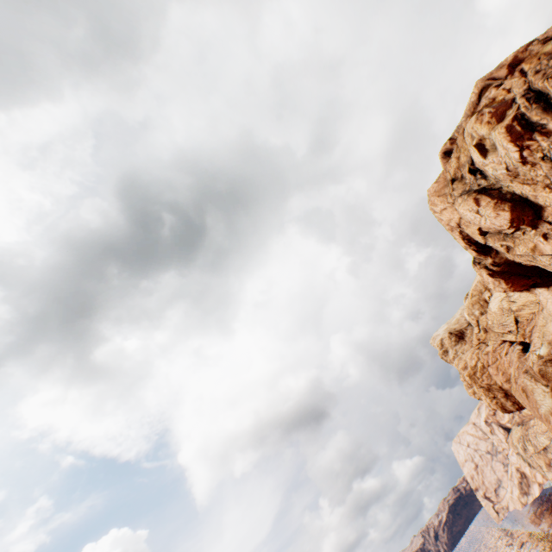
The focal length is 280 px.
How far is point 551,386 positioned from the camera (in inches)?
853

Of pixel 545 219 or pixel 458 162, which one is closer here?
pixel 545 219

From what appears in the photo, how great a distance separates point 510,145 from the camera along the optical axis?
1488 centimetres

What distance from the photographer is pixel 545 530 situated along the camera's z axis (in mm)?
78250

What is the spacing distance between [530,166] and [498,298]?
57.7m

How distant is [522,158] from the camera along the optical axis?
14586 millimetres

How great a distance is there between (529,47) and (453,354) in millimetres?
68204

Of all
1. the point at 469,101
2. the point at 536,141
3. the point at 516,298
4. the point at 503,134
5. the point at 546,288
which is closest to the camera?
the point at 536,141

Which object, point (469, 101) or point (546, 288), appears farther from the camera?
point (469, 101)

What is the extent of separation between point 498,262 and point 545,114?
11.1 m

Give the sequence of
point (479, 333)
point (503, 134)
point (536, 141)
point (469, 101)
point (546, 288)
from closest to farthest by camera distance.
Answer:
1. point (536, 141)
2. point (503, 134)
3. point (546, 288)
4. point (469, 101)
5. point (479, 333)

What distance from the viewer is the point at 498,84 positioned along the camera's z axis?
2116 centimetres

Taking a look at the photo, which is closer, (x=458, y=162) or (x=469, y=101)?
(x=458, y=162)

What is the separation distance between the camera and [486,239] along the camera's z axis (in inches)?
772

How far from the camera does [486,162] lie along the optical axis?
1636 centimetres

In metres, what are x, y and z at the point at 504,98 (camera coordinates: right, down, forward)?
(14.35, -11.11, 17.30)

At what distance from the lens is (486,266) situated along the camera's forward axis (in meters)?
22.0

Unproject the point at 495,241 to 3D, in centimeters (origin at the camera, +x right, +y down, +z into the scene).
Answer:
(1407, -218, 1769)

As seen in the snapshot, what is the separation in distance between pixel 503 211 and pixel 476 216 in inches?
51.7

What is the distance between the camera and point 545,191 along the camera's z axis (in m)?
14.4

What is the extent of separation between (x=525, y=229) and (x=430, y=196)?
801cm

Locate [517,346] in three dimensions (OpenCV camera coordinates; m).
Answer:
(23.58, 6.88, 27.00)

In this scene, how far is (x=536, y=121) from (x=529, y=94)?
248 centimetres
